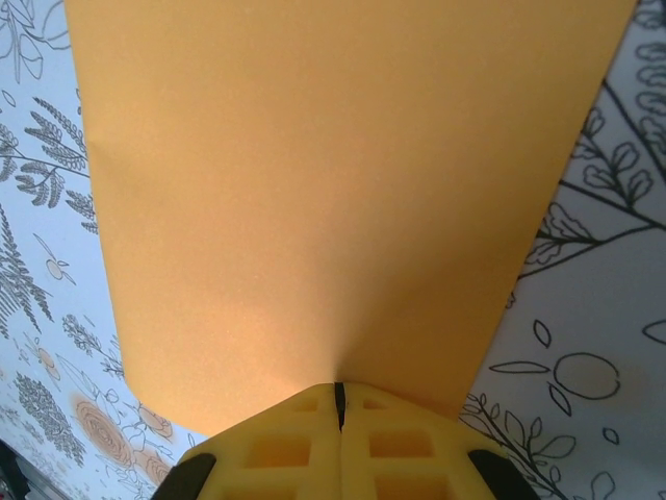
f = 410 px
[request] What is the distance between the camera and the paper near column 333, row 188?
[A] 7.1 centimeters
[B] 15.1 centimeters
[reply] A
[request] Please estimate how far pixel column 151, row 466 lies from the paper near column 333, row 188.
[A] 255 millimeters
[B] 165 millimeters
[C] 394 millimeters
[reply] B
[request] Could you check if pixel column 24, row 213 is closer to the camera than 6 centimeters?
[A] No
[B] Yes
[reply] A
